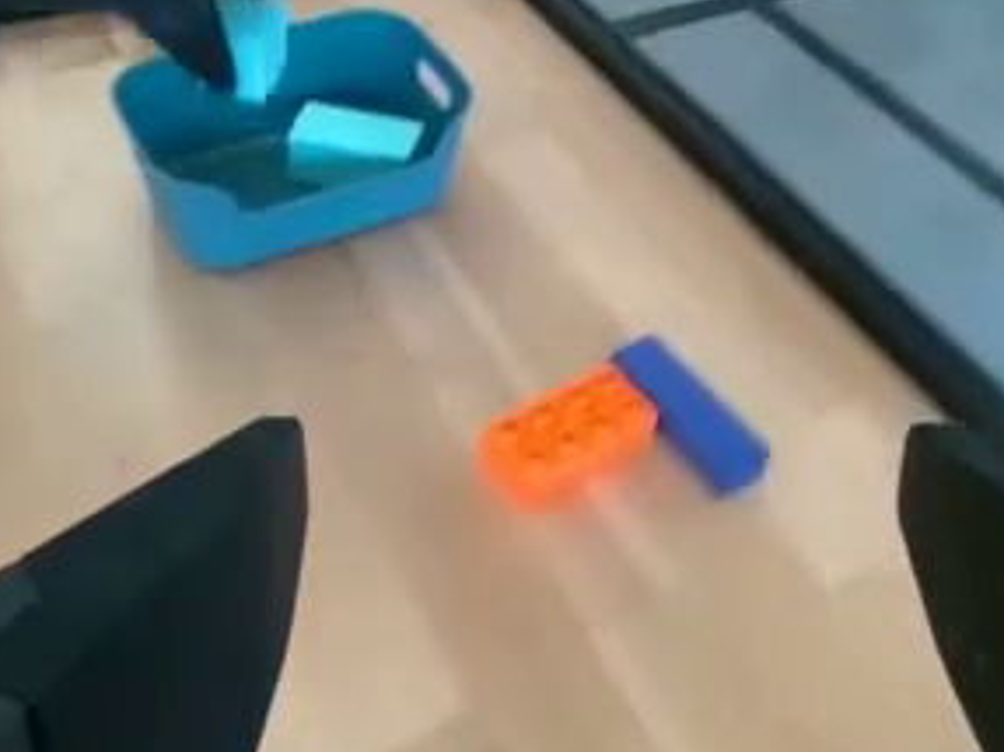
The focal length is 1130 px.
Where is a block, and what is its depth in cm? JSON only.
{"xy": [718, 445], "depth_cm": 44.9}
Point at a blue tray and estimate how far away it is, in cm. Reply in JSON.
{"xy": [246, 215], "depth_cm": 49.1}
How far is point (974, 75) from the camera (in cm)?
217.7
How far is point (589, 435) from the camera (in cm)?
44.4
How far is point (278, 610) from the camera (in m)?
0.105
